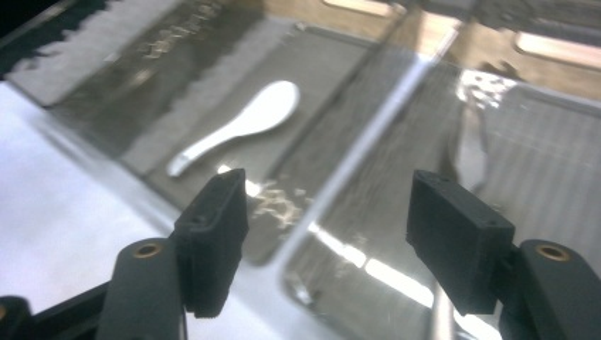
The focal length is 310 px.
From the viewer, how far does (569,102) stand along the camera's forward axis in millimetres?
252

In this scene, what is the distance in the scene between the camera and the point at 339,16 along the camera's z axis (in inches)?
13.16

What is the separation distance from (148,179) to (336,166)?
173mm

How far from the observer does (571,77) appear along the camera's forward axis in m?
0.244

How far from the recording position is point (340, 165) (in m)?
0.255

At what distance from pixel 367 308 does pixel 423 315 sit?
0.033 m

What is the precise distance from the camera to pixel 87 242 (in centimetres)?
25.9

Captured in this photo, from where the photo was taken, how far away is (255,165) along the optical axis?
0.886 feet

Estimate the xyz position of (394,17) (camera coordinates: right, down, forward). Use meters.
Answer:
(0.091, -0.147, 0.295)

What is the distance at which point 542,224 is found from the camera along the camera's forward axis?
205 mm

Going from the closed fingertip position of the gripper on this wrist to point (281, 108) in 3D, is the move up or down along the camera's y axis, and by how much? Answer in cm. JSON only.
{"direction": "up", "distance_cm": 6.1}

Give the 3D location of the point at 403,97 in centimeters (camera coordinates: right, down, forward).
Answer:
(9.6, -6.8, 28.6)

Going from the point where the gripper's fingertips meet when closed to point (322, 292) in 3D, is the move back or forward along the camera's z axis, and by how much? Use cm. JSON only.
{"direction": "forward", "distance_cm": 9.4}

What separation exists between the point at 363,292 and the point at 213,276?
0.517ft

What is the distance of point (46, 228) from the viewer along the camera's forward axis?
0.901ft

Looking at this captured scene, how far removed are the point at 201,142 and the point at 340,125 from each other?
5.05 inches

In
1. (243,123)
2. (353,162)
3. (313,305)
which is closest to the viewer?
(313,305)

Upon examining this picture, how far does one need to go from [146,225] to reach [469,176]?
26.1 cm

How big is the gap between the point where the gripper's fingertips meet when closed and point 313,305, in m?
0.123

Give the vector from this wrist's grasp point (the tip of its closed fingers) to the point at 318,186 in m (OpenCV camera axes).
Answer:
(0.005, 0.006, 0.125)

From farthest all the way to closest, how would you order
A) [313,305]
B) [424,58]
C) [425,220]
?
[424,58], [313,305], [425,220]

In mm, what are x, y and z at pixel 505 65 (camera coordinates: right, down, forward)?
(188, -96, 280)

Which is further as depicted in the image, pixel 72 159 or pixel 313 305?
pixel 72 159

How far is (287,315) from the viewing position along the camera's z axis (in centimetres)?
20.2

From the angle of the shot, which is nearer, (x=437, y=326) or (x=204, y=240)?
(x=204, y=240)

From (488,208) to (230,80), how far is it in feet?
1.007

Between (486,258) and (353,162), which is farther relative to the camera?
(353,162)
